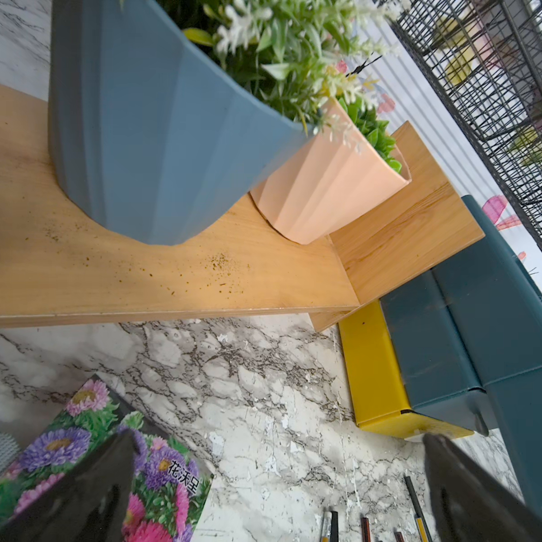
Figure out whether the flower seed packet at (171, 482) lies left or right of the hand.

left

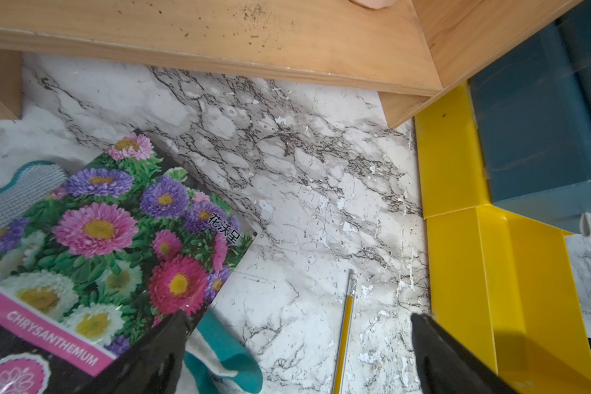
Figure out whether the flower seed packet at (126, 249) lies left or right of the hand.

left

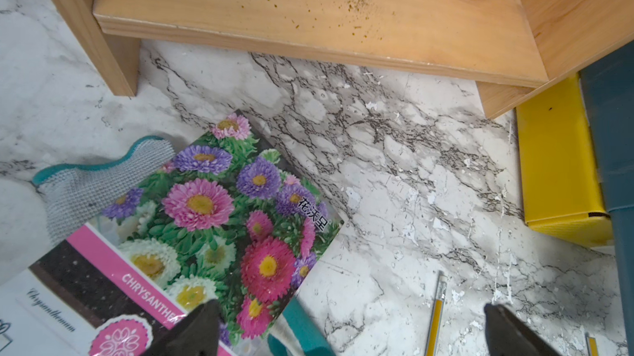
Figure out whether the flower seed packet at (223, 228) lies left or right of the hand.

left

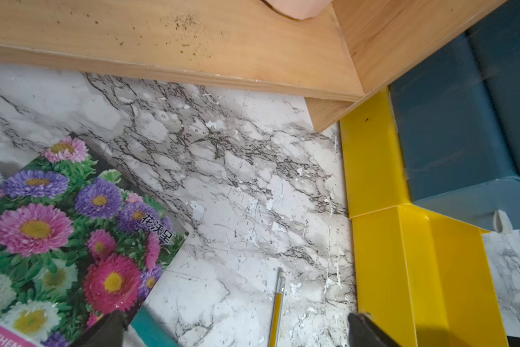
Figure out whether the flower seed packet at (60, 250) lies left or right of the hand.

left

